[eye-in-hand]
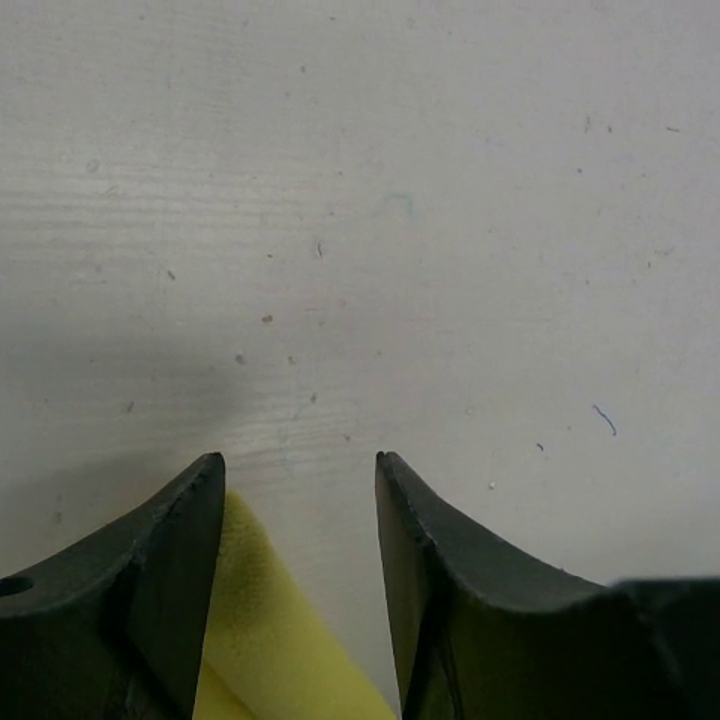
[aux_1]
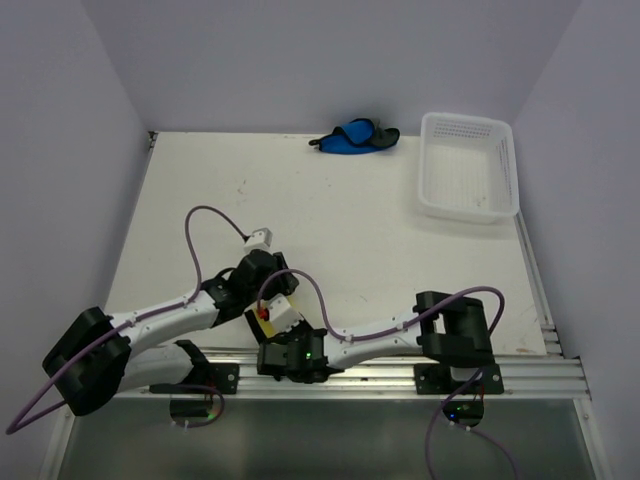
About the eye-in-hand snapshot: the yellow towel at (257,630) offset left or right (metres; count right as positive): -0.013
